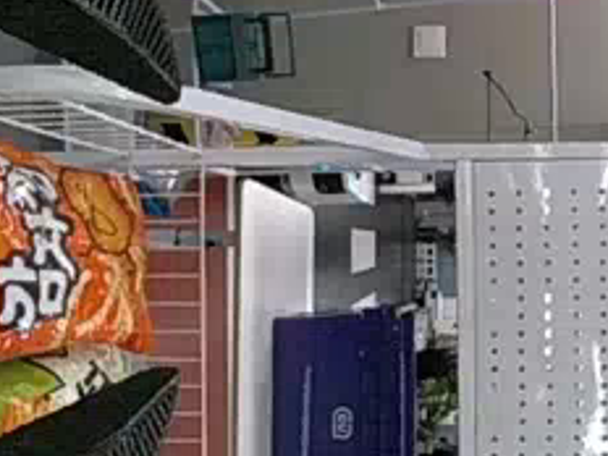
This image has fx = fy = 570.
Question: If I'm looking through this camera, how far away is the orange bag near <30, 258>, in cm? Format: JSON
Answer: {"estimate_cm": 43.3}

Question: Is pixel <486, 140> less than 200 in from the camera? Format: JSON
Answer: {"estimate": true}

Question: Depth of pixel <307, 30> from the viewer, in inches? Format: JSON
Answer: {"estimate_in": 91.4}

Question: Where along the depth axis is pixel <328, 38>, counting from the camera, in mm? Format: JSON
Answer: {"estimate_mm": 2295}

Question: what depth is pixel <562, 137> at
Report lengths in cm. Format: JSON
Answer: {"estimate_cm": 208.3}

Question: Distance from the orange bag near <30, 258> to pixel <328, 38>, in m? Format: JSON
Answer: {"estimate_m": 2.042}

